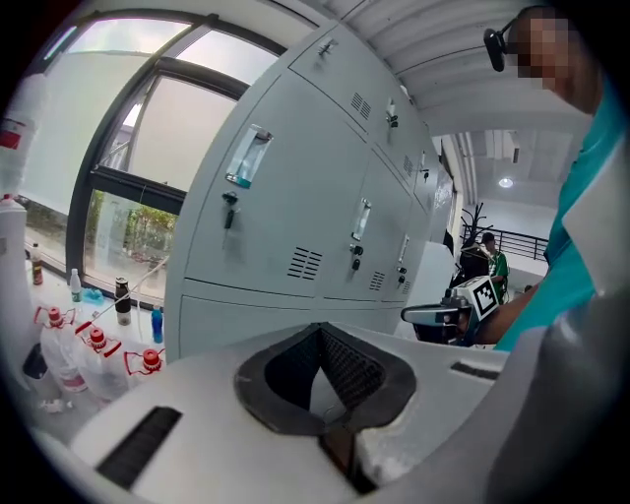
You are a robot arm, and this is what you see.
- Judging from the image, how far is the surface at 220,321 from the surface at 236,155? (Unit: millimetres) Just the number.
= 289
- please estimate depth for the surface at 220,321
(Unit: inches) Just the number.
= 9.0
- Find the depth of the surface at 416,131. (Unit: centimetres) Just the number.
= 49.0
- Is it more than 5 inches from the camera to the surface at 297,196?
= yes
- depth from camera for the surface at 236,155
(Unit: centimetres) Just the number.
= 19.7
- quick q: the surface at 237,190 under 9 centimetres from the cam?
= no
